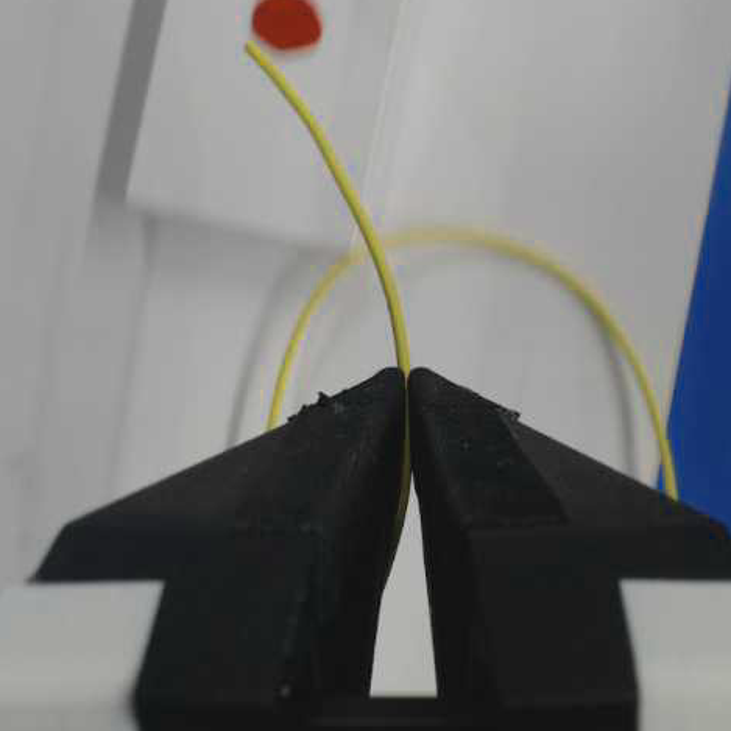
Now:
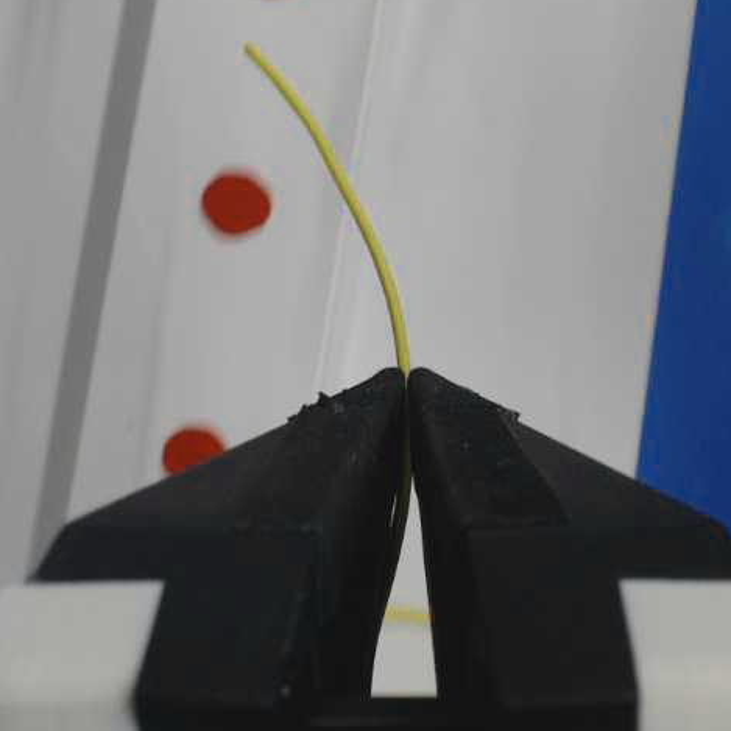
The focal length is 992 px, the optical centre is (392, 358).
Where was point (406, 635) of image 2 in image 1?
[471, 268]
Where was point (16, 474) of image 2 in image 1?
[84, 82]
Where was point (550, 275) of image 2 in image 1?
out of view
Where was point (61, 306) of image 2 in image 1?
out of view
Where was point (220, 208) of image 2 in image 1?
out of view
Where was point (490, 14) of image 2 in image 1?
out of view
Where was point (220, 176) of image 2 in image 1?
out of view
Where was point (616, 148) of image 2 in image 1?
out of view
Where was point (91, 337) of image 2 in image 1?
out of view
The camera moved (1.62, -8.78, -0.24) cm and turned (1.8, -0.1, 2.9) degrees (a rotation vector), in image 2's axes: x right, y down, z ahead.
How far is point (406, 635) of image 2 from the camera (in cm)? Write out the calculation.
In image 1: (471, 268)
Lens distortion: small
Without the rotation = (471, 268) rotated by (-1.8, 0.1, -2.9) degrees = (469, 295)
Shift in y = 295 - 635 = -340 px
Pixels from centre = 295 - 358 = -63 px
Depth = (focal length * move down - pixels from centre * move ahead) / shift = (992 * (-8.78) - (-63) * (-0.24)) / (-340) = (-8709.76 - 15.12) / (-340) = -8724.88 / (-340) = 25.7 cm
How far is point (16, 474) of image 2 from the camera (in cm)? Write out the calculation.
In image 1: (84, 82)
Lens distortion: small
Without the rotation = (84, 82) rotated by (-1.8, 0.1, -2.9) degrees = (76, 131)
Shift in y = 131 - 474 = -343 px
Pixels from centre = 131 - 358 = -227 px
Depth = (focal length * move down - pixels from centre * move ahead) / shift = (992 * (-8.78) - (-227) * (-0.24)) / (-343) = (-8709.76 - 54.48) / (-343) = -8764.24 / (-343) = 25.6 cm
